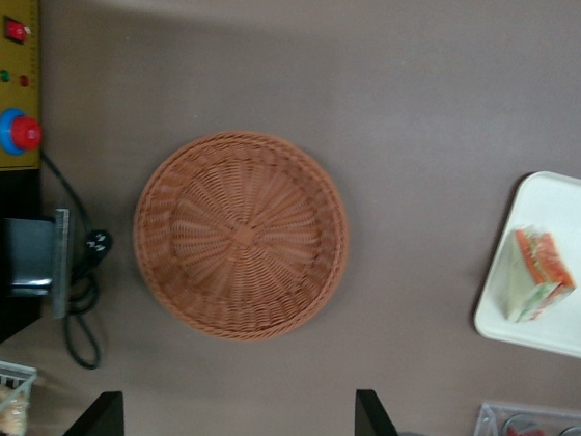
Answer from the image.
How far is the spot at pixel 364,246 from where the picture was taken? Roughly is fine. approx. 0.60 meters
Locate the sandwich and estimate the distance from the camera (metres). 537,275, 0.52 meters
Give a pixel on any basket, and its distance along the optical axis in metres. 240,234, 0.59 meters
